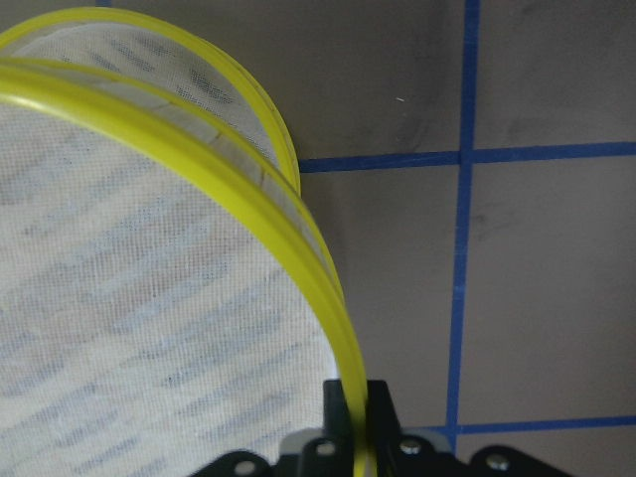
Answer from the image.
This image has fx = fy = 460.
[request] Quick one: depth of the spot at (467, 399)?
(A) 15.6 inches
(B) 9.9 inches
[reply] (A) 15.6 inches
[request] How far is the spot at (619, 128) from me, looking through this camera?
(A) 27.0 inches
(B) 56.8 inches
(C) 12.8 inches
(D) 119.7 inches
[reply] (C) 12.8 inches
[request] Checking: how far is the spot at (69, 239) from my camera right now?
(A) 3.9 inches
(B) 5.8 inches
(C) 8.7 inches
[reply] (B) 5.8 inches
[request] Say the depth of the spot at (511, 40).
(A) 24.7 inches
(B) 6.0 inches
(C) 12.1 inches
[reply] (C) 12.1 inches
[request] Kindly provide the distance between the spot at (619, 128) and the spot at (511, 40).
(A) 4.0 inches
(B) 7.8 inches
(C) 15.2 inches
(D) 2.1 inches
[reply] (A) 4.0 inches
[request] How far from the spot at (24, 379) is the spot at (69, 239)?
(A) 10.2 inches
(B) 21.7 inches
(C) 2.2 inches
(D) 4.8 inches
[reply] (C) 2.2 inches
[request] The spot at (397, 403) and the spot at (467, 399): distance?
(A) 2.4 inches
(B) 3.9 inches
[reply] (A) 2.4 inches
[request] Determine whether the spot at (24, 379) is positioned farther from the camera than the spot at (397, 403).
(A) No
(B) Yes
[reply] (A) No
